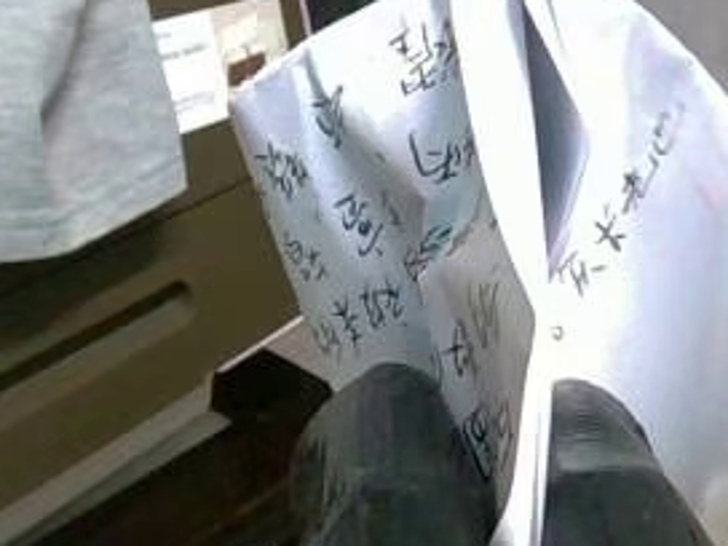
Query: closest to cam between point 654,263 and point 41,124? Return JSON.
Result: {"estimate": "point 654,263"}
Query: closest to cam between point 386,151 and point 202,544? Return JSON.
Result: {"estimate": "point 386,151"}
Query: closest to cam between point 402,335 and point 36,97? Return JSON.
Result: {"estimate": "point 402,335"}
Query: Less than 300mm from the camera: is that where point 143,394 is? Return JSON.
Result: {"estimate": false}
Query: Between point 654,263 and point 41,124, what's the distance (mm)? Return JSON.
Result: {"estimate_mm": 332}
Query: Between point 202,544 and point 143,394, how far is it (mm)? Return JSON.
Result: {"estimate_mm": 136}
